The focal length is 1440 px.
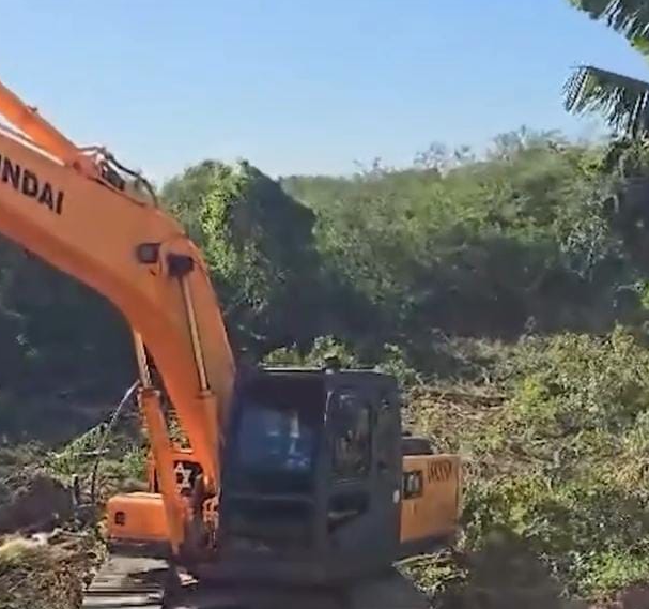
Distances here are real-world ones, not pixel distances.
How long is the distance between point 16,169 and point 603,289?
20161 mm

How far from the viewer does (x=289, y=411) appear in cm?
797

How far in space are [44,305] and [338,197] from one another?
1382cm

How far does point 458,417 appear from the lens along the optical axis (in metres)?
16.4

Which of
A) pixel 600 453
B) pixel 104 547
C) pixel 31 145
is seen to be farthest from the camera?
pixel 600 453

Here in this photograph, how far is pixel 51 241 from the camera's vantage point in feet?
23.8

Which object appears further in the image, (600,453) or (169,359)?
(600,453)

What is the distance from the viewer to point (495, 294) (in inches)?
1054

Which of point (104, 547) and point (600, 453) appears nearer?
point (104, 547)

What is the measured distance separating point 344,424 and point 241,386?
0.61m

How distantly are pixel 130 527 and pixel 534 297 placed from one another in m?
19.1

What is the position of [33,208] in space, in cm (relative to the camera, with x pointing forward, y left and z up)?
(719, 146, 48)

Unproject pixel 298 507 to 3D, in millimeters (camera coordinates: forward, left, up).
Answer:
(7759, 139, -1098)

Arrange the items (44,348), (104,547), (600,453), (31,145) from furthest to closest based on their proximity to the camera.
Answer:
(44,348), (600,453), (104,547), (31,145)

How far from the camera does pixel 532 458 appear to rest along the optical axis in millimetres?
14206

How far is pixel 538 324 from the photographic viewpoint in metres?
25.0

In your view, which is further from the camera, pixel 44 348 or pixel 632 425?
pixel 44 348

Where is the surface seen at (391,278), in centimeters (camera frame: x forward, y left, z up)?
(2577, -121, 46)

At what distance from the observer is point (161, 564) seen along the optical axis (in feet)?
26.8

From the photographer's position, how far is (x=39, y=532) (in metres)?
11.8

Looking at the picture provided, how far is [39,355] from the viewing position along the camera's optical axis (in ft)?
63.7

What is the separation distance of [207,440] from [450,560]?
2.71 m

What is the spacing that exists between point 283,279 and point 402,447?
13.1 m
